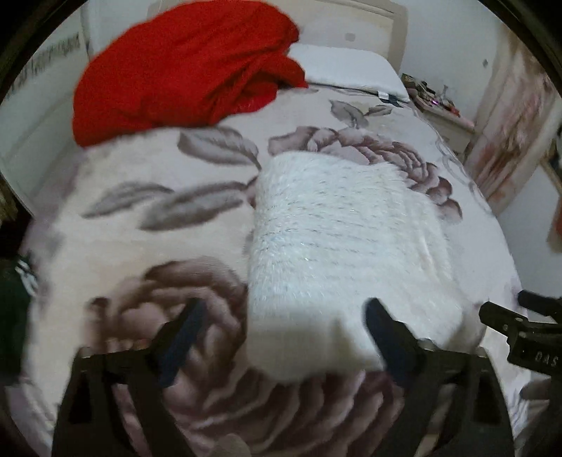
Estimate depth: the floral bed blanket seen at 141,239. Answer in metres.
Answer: Around 0.309m.
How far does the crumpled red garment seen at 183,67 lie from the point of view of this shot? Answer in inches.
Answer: Around 16.2in.
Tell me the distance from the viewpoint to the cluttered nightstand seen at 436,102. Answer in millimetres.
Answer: Around 851mm.
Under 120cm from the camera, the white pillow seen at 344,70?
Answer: Yes.
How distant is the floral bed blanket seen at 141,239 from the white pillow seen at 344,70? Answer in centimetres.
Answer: Around 94.0cm.
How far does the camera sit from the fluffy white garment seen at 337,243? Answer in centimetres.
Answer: Around 21.8cm.
